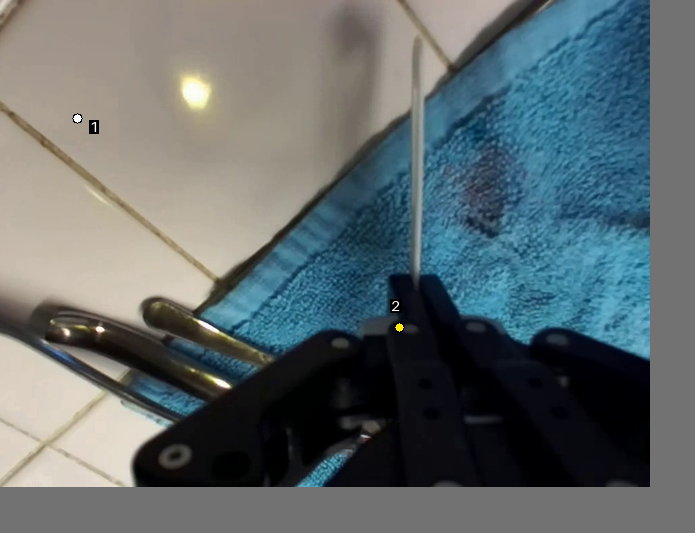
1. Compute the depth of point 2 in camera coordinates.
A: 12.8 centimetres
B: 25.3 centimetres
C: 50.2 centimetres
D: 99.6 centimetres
A
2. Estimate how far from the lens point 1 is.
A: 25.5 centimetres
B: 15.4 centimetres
B
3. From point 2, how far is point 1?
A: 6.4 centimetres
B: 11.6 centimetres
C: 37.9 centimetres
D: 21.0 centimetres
B
